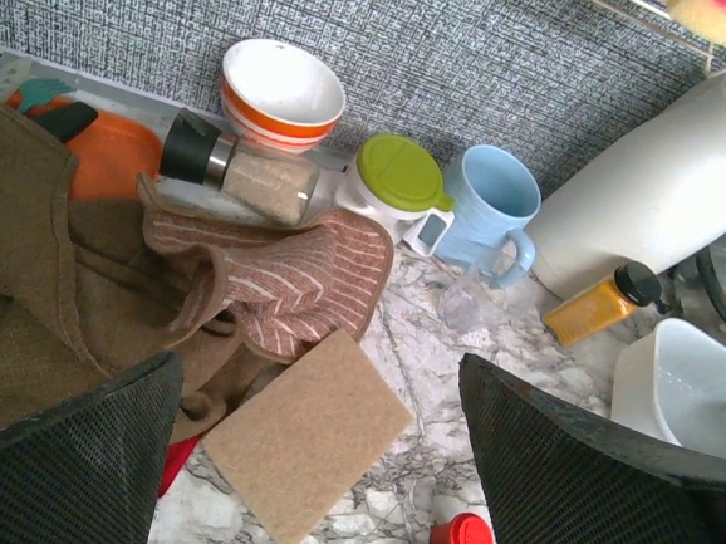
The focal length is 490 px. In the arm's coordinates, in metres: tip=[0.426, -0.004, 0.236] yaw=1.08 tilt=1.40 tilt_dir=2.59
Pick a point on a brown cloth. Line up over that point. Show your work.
Brown cloth: at (49, 295)
Where the gripper would land: (198, 484)
Offset right in the image ≈ -0.107 m
Offset up in the image ≈ 0.087 m
Image right, in the arm's axes = (cos(yaw), sin(yaw)) = (cos(1.08), sin(1.08)) = (0.471, 0.882)
Image up, in the arm's axes = (-sin(yaw), cos(yaw)) = (-0.882, 0.471)
Move = offset right × image right + offset up × image up = -0.107 × (0.471, 0.882) + 0.087 × (-0.882, 0.471) = (-0.127, -0.053) m
New position = tip + move = (0.426, -0.004) + (-0.127, -0.053) = (0.299, -0.057) m
Distance to move = √((-0.127)² + (-0.053)²) = 0.138 m
Lined up before moving (within 0.02 m)? 0.138 ≥ 0.02, so no
